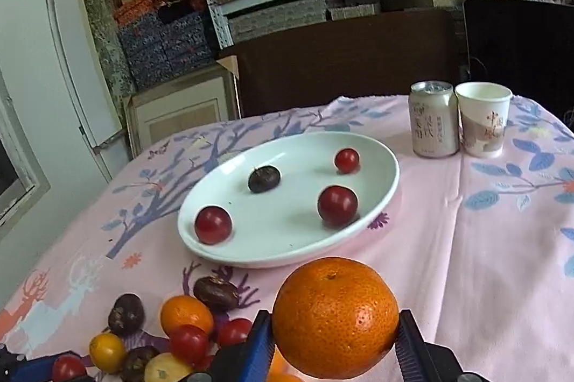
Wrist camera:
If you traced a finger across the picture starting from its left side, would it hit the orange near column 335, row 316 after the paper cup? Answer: No
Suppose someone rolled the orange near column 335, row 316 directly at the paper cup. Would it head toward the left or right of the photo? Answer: Right
